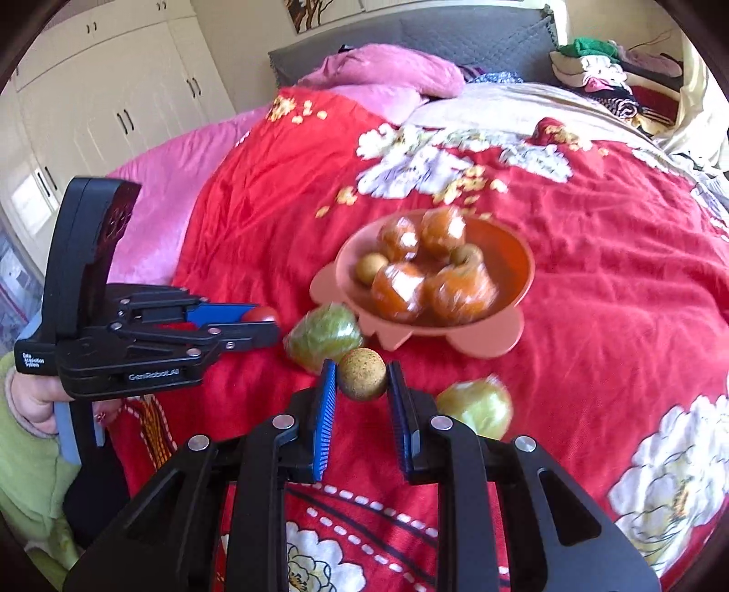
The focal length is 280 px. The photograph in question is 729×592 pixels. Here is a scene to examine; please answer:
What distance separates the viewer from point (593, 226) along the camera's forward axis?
0.611 ft

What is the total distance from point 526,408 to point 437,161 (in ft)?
1.088

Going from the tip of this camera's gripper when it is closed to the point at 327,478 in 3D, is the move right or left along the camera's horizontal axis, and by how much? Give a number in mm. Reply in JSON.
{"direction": "left", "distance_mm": 20}

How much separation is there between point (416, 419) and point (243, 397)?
15.1 cm

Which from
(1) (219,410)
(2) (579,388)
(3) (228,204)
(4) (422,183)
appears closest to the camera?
(2) (579,388)

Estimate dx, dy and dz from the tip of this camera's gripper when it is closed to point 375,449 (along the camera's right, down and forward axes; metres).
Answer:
(0.007, 0.048, 0.013)

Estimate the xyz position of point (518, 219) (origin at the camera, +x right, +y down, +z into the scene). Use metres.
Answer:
(0.145, -0.074, 0.221)

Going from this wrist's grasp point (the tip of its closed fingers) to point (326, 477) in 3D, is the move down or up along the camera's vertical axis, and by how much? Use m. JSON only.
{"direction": "down", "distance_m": 0.065}

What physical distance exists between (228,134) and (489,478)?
559 millimetres

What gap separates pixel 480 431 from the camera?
0.352 ft

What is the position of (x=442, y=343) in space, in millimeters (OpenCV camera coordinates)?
(52, 28, 171)

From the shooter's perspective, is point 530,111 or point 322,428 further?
point 530,111

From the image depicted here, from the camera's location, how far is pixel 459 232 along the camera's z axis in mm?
209

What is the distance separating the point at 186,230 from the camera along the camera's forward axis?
34.0 centimetres

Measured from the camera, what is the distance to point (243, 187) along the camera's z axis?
35.6 cm

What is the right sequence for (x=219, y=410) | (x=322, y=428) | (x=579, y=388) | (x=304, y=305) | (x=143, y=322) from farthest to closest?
(x=304, y=305) → (x=219, y=410) → (x=143, y=322) → (x=579, y=388) → (x=322, y=428)

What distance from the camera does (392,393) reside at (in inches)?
4.02

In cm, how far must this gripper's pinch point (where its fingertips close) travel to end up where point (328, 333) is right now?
5.0

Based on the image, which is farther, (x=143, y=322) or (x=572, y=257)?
(x=572, y=257)

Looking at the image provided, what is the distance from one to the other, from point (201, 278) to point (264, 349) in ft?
0.608

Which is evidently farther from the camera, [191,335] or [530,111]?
[530,111]

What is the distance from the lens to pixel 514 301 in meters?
0.154

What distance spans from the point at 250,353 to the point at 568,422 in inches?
8.86

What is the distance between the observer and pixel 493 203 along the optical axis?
239mm

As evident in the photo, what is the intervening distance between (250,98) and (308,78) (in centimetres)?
195.4

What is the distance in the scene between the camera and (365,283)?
0.743 ft

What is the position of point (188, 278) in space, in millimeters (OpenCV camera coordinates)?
(-247, -31, 345)
